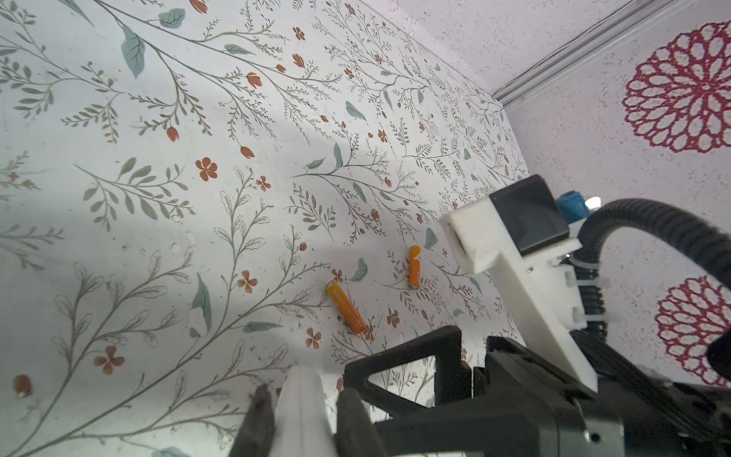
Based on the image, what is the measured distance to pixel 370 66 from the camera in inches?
17.57

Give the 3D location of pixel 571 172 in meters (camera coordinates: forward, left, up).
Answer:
(0.783, -0.418, 0.111)

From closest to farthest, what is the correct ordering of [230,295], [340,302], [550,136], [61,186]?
1. [61,186]
2. [230,295]
3. [340,302]
4. [550,136]

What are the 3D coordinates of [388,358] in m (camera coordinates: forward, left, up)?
(0.225, -0.012, -0.077)

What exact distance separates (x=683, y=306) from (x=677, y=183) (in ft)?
0.639

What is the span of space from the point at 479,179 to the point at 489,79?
371mm

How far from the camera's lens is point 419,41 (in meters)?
0.638

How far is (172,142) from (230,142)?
0.146ft

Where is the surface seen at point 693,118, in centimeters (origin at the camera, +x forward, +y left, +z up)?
(68.0, -55.1, 17.9)

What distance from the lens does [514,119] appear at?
86.7 centimetres

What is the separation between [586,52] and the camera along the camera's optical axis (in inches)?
30.38

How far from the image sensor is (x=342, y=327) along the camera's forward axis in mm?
267

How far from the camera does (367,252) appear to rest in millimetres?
318

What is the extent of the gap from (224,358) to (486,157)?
22.00 inches

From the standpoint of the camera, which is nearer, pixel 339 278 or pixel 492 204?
pixel 492 204

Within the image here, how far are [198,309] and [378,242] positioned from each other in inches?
7.25

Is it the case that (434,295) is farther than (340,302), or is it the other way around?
(434,295)

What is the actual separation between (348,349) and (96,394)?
0.539 ft

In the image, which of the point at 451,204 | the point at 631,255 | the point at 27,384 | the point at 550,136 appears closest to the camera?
the point at 27,384

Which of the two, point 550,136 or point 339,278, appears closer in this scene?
point 339,278

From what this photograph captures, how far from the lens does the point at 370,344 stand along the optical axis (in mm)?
284

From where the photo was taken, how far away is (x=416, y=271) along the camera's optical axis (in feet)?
1.143

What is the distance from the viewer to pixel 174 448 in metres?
0.160
